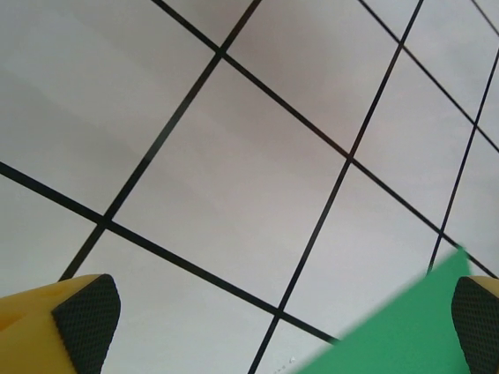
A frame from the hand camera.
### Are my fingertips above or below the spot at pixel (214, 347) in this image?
The fingertips appear above the spot at pixel (214, 347) in the image.

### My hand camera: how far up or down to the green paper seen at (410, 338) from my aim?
Estimate: 5.2 in down.

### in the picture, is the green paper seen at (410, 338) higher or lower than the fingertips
The green paper seen at (410, 338) is lower in the picture.

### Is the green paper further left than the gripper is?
no

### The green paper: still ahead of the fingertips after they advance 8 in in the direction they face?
no

